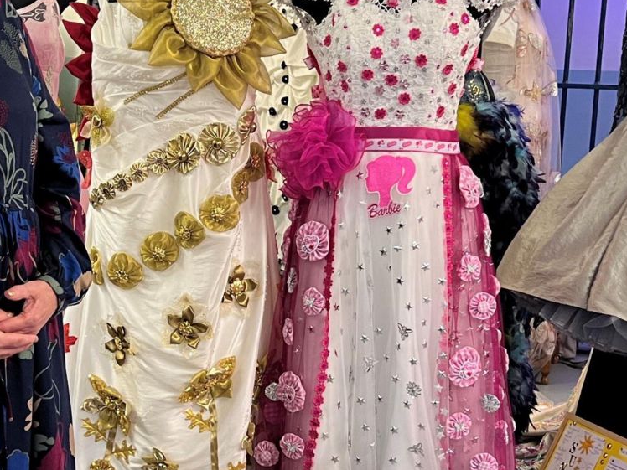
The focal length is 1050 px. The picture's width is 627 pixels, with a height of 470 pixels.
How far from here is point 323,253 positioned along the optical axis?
242 cm

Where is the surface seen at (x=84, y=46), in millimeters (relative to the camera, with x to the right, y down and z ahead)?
(-540, -444, 2422)

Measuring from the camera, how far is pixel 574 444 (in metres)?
2.83

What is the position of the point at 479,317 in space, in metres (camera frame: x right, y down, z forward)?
(0.38, 0.19, 2.44)

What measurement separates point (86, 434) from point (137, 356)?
229 mm

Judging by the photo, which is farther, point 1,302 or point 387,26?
point 387,26

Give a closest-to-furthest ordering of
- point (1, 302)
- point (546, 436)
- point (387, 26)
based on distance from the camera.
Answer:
1. point (1, 302)
2. point (387, 26)
3. point (546, 436)

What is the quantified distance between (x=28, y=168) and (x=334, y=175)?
1007mm

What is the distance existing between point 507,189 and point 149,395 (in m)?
1.10

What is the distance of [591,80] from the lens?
5201 mm

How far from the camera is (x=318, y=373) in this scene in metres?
2.44

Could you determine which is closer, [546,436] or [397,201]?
[397,201]

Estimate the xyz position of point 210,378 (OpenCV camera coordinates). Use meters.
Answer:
(-0.23, 0.32, 2.33)

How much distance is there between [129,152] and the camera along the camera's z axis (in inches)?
91.5

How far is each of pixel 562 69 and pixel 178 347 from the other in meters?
3.46

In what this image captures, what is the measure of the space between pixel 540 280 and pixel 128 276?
0.95 metres

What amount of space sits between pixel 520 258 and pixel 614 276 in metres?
0.25

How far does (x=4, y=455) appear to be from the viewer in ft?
4.79

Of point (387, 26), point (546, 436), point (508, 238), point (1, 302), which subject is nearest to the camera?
point (1, 302)

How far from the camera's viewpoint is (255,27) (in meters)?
2.32

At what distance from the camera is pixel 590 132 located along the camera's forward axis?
17.3ft

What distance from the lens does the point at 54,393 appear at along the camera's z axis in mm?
1534
